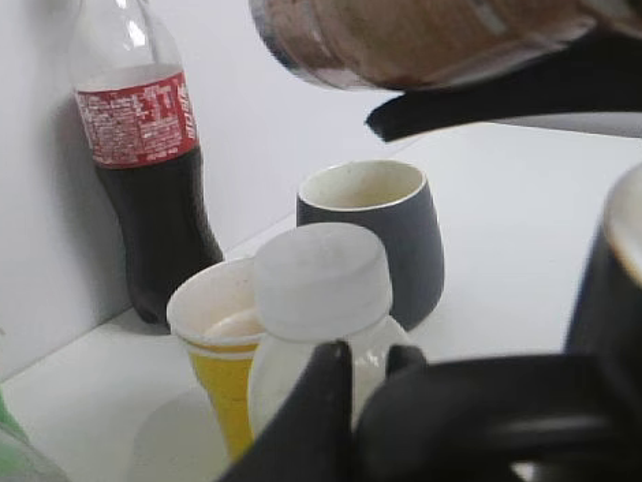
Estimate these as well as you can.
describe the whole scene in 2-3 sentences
A cola bottle with a red label stands against a white wall on a white surface. In front of it are a yellow and white cup, a translucent bottle with a white lid, and a dark grey cup with a pale inside. A brownish cylindrical object is partly in view at the top right, with part of something green at the lower left.
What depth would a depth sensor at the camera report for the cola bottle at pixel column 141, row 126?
The depth is 37.3 cm.
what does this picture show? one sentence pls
A close view of several cups and bottles on a white surface, with parts of a gripper in the foreground.
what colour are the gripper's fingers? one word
Black
